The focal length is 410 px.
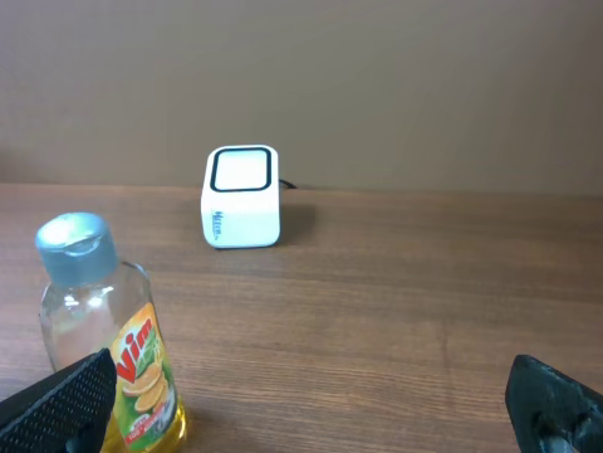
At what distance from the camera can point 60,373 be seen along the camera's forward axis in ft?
0.27

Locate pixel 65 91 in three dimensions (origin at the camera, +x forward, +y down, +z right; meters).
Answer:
(0.613, -0.202, -0.352)

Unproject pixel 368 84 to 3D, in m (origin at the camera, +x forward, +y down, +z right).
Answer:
(0.549, -0.192, 0.091)

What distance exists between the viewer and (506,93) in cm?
53.1

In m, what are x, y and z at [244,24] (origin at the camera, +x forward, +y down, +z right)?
(0.533, -0.264, -0.075)

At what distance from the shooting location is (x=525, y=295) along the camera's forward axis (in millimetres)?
390

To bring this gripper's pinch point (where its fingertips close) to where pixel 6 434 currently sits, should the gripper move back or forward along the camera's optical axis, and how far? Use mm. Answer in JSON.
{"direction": "back", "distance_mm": 31}

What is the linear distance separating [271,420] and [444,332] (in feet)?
0.54

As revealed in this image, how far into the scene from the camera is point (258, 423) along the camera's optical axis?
0.28 m

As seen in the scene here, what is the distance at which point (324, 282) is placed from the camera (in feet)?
1.38

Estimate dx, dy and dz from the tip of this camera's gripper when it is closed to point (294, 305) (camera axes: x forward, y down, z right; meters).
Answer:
(0.295, 0.040, -0.008)

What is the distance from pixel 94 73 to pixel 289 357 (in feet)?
1.68

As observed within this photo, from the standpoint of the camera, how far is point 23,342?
35.7cm

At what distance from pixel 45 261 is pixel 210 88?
444mm

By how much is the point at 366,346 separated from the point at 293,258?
153 mm

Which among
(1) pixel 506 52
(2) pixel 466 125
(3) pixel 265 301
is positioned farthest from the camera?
(2) pixel 466 125

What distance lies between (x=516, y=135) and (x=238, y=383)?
0.49 metres

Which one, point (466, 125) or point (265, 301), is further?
point (466, 125)

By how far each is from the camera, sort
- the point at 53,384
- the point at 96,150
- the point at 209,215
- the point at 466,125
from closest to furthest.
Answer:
the point at 53,384 < the point at 209,215 < the point at 466,125 < the point at 96,150

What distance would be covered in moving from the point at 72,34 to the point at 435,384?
0.63m

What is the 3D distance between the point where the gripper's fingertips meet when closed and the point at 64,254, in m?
0.14

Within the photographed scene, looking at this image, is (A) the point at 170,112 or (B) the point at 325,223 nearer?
(B) the point at 325,223

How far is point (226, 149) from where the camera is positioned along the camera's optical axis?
1.751ft

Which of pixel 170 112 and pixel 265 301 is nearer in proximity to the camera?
pixel 265 301

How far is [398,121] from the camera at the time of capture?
22.36 inches

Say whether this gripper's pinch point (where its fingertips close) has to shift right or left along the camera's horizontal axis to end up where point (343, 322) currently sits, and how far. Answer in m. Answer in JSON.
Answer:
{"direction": "right", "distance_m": 0.036}

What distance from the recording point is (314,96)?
1.860 feet
